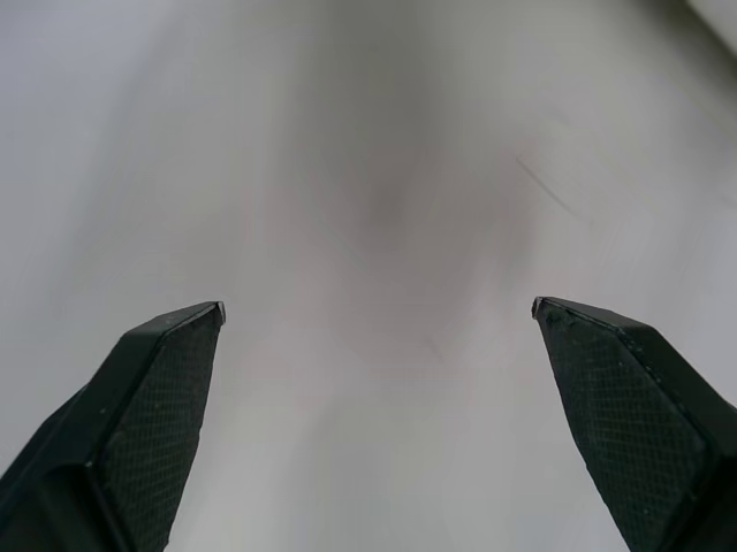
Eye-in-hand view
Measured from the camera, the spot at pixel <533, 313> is 0.108 meters away.
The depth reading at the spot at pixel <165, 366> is 0.071 meters.
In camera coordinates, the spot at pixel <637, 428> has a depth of 0.068 meters.
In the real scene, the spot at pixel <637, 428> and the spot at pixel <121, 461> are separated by 0.074 meters, point to point.
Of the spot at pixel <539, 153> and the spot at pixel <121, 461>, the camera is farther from the spot at pixel <539, 153>.
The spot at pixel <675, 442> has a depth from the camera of 0.061 meters.
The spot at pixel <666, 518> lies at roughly 0.061 meters from the camera.
